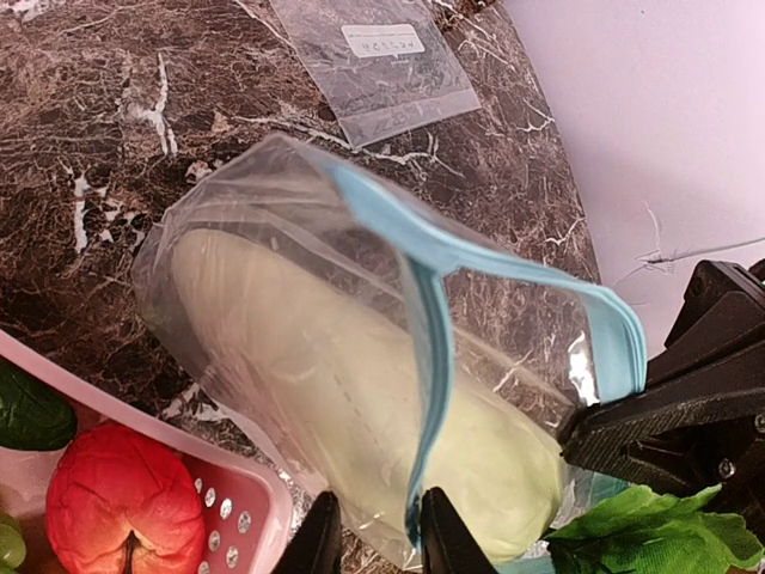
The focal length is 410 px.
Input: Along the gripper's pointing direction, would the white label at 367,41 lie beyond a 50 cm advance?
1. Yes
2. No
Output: 2. No
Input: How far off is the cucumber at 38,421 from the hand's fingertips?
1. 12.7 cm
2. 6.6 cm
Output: 1. 12.7 cm
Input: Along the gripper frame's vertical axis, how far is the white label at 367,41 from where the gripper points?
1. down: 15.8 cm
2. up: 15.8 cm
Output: 2. up: 15.8 cm
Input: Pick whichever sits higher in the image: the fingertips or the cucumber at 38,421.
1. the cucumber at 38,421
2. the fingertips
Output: 1. the cucumber at 38,421
